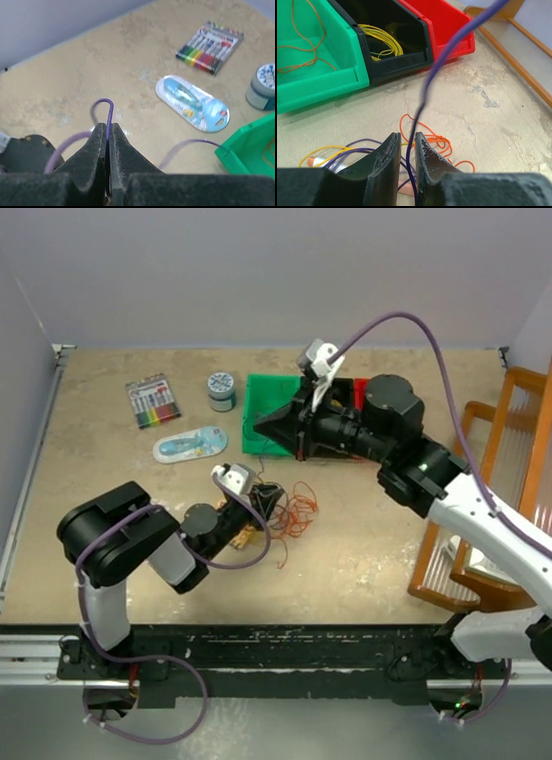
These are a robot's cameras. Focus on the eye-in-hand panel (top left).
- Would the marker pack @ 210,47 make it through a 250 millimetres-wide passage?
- Yes.
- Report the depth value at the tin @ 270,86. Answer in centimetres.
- 45.4 centimetres.
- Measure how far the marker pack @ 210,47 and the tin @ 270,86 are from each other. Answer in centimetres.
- 18.3 centimetres.
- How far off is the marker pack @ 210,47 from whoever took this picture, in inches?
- 23.6 inches.
